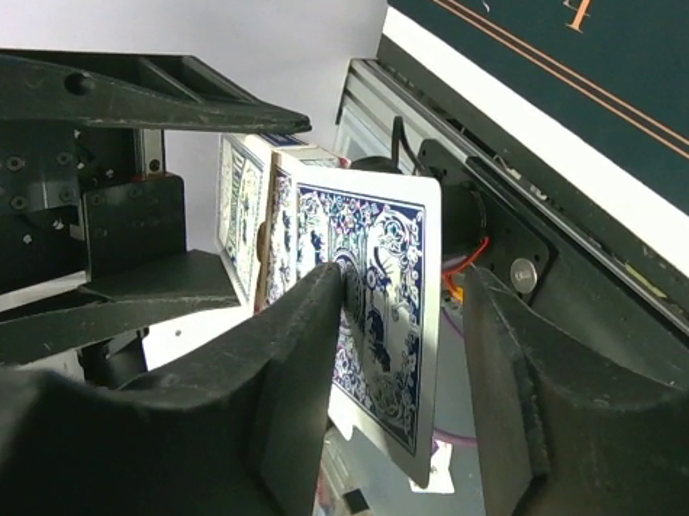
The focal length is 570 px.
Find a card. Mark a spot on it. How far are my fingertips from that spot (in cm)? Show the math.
Where the fingertips would meet: pixel (401, 274), depth ≈ 14.9 cm
Card: pixel (369, 222), depth ≈ 14.2 cm
Ahead = object depth − fingertip depth = 14.2 − 14.9 = -0.7 cm
Right of the fingertips ≈ -0.8 cm
Down from the fingertips ≈ -1.4 cm
Distance = √(ahead² + right² + down²) = √((-0.7)² + (-0.8)² + (-1.4)²) = 1.8 cm
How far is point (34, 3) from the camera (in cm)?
52.0
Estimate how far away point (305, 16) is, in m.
0.658
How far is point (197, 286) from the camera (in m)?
0.237
